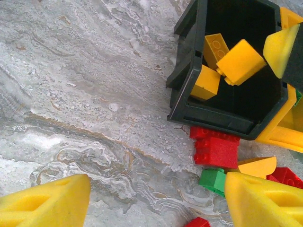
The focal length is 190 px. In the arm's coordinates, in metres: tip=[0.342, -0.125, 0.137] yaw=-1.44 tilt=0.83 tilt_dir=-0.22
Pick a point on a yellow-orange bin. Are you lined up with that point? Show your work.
Yellow-orange bin: at (284, 134)
Where the gripper would land if lowered vertically: (117, 178)
Offset right in the picture ~ 0.206 m
Offset up in the picture ~ 0.053 m
Picture right, in the arm's axes = (cos(yaw), sin(yaw)) = (cos(-1.44), sin(-1.44)) = (0.130, -0.991)
Picture up, in the arm's axes = (-sin(yaw), cos(yaw)) = (0.991, 0.130)
Move = offset right * picture right + offset up * picture up = 0.206 * (0.130, -0.991) + 0.053 * (0.991, 0.130) = (0.079, -0.197) m
Target = tip + move = (0.342, -0.125) + (0.079, -0.197) = (0.421, -0.322) m
Length of the move = sqrt(0.079**2 + (-0.197)**2) = 0.212 m
Lined up (within 0.02 m)? 0.212 >= 0.02, so no
